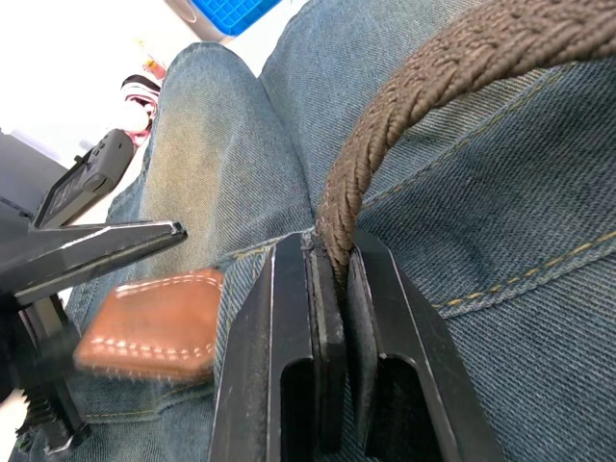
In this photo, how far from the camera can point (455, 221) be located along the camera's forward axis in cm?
9.4

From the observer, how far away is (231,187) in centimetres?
16.0

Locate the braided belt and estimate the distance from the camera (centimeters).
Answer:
(404, 95), 6.8 centimeters

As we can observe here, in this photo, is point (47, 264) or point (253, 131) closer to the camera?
point (47, 264)

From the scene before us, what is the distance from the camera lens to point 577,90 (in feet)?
0.255

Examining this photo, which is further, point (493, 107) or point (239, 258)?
point (239, 258)

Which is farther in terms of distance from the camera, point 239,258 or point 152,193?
point 152,193

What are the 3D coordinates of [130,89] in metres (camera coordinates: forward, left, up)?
(0.531, 0.251, 0.199)

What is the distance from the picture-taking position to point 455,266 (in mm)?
92

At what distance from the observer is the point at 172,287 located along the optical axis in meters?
0.123

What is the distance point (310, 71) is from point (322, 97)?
3.3cm

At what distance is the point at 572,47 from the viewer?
0.058 m

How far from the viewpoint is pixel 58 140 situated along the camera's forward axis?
71.0 cm

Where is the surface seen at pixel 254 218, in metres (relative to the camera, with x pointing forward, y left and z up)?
(0.141, 0.019, 0.004)

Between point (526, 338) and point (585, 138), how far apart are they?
0.044m

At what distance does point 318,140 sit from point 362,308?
97mm

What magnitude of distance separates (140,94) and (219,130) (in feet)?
1.326

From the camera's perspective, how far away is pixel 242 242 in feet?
0.452
